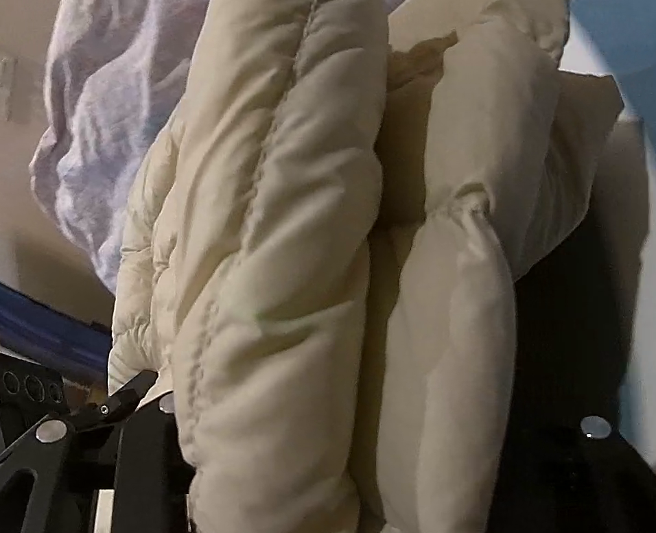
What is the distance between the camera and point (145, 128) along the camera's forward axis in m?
0.44

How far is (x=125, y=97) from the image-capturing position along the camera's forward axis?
16.47 inches

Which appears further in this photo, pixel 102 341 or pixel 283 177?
pixel 102 341

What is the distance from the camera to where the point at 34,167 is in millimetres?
600

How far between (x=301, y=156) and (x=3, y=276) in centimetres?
173.3

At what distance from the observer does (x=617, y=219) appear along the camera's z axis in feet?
0.41

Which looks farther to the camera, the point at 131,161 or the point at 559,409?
the point at 131,161

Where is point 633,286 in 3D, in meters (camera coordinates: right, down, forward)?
(0.100, 0.010, 0.113)

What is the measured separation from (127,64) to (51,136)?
0.831 ft

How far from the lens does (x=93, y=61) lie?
0.40 metres

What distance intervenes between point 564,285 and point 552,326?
1.6 centimetres

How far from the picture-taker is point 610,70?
0.14m

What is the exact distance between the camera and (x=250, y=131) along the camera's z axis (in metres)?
0.06

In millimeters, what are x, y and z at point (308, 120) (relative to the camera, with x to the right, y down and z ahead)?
(-3, -22, 62)

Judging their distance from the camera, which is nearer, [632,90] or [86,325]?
[632,90]

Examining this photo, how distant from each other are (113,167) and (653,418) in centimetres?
60.3

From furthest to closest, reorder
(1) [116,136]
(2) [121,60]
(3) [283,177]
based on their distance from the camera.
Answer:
(1) [116,136] > (2) [121,60] > (3) [283,177]

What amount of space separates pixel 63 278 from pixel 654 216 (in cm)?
146.3

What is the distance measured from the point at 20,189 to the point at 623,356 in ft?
3.62

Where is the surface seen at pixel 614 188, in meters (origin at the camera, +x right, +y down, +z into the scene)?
(0.107, -0.025, 0.129)

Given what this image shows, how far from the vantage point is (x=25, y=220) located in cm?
92.4

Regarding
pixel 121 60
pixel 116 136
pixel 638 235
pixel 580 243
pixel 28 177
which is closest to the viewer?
pixel 638 235

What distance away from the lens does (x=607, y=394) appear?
109 millimetres
